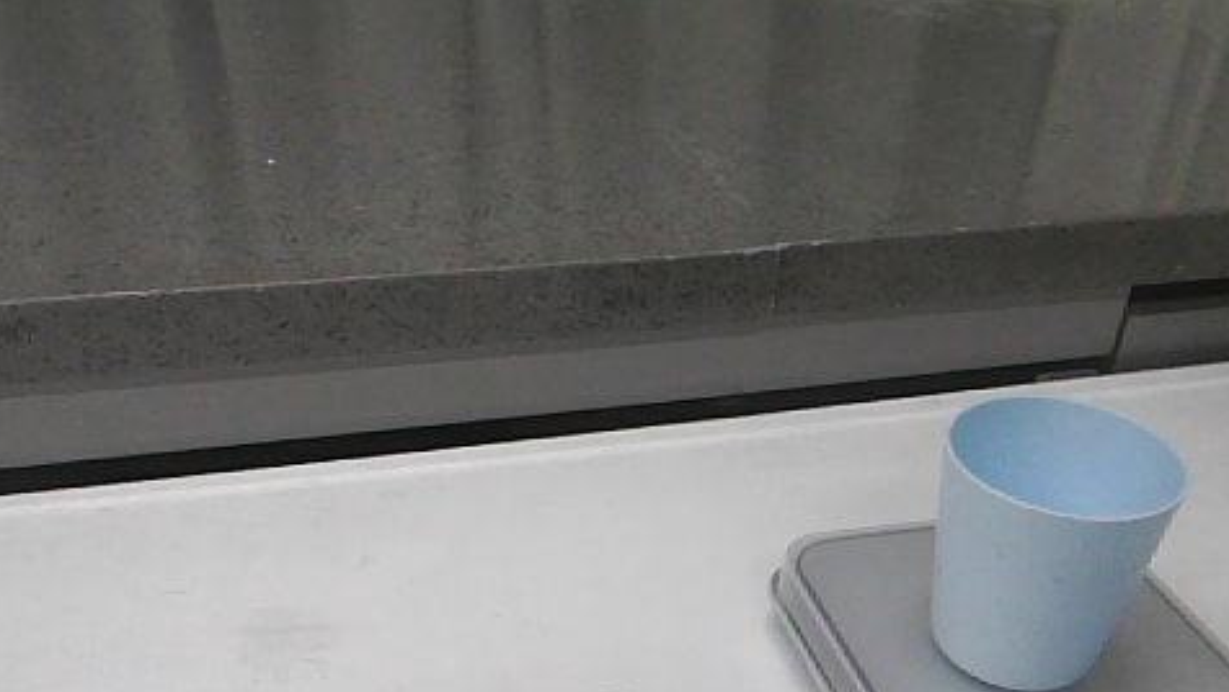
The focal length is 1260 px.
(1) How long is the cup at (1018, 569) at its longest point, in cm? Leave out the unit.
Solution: 10.2
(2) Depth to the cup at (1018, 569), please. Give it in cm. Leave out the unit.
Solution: 40.5
